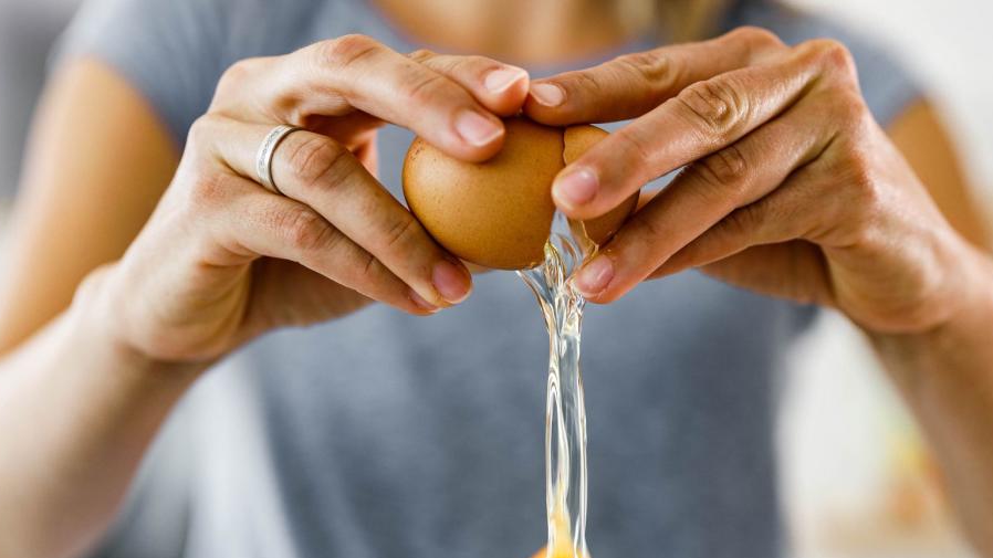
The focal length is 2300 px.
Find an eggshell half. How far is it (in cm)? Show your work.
Position in the image: (502, 193)
Opposite edges: (406, 202), (636, 193)
Apparent span = sqrt((636 - 406)^2 + (202 - 193)^2) = 230 px
Physical span ≈ 6.1 cm
Depth = focal length * physical span / apparent span = 2300 * 6.1 / 230 = 61.0 cm
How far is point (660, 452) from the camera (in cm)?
93.3
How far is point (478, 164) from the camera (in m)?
0.597
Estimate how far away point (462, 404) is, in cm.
93.0
